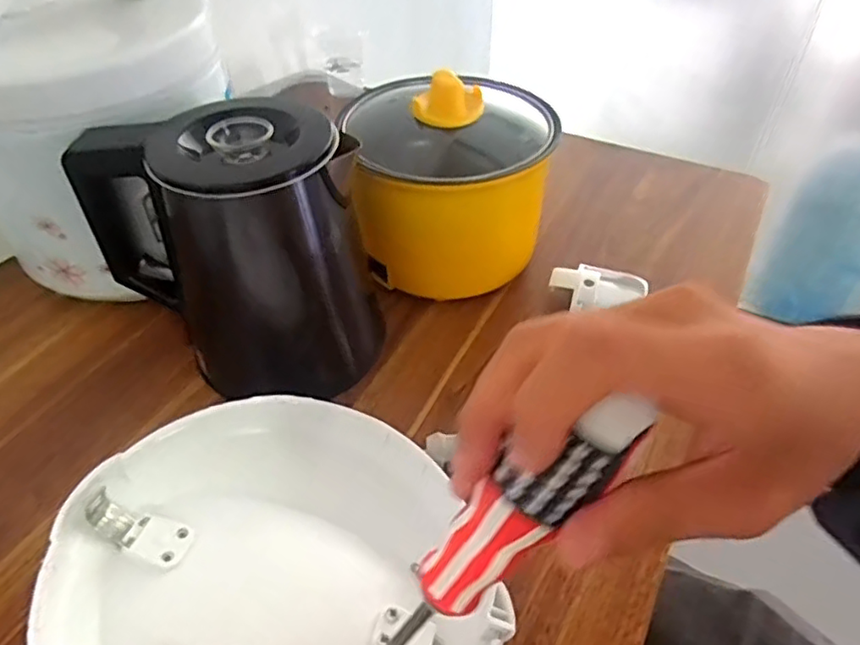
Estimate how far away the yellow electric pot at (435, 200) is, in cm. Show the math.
Edges: (445, 71), (445, 301)
True size ≈ 19.1 cm
Size in pixels = 301 - 71 = 230 px
Focal length ≈ 610 px
Depth = focal length × true size / size in pixels = 610 × 19.1 / 230 = 50.7 cm
